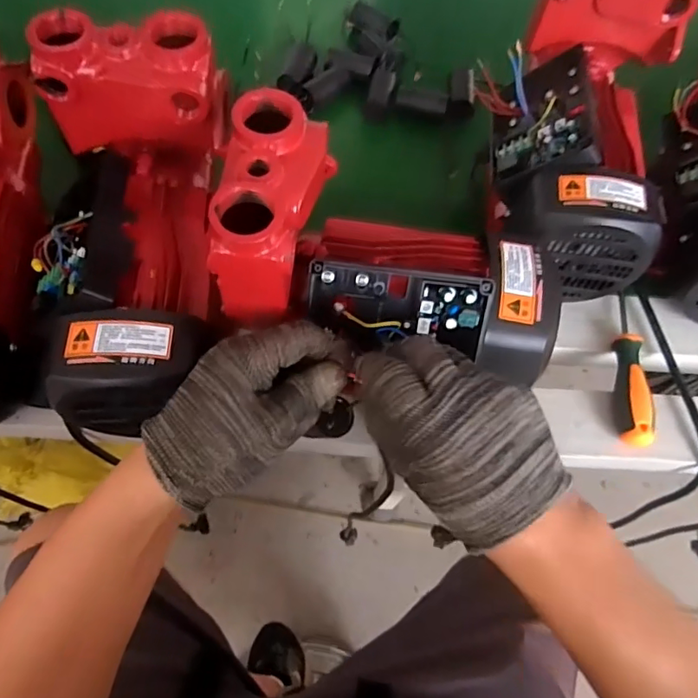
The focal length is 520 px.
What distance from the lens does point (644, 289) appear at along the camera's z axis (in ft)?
1.696

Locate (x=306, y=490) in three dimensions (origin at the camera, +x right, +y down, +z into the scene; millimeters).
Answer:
(-93, 310, 1136)

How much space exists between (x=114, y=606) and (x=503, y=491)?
8.80 inches

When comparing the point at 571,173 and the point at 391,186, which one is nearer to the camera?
the point at 571,173

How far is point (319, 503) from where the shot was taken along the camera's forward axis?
1132mm

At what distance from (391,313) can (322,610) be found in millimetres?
885

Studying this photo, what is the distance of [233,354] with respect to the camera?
1.003 feet

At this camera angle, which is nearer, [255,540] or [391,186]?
[391,186]

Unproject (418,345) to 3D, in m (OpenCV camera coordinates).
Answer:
(0.039, -0.002, 0.297)

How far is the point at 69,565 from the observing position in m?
0.270

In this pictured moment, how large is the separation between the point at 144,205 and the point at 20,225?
0.113 m

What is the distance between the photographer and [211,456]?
28.4 cm

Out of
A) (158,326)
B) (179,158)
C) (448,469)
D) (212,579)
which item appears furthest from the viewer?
(212,579)

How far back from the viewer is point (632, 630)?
273 millimetres

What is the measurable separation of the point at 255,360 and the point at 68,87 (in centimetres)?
22.0

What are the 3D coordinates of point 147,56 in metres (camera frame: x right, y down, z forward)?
(-0.132, -0.191, 0.341)

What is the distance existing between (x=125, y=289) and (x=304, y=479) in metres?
0.851

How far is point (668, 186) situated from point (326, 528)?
0.874 metres

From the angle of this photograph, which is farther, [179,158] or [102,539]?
[179,158]

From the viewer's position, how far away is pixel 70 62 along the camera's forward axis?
33.4cm

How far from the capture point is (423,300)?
1.185 ft

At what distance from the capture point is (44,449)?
1019 millimetres

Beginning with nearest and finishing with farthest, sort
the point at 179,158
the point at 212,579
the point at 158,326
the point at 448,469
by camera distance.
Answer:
the point at 448,469, the point at 158,326, the point at 179,158, the point at 212,579
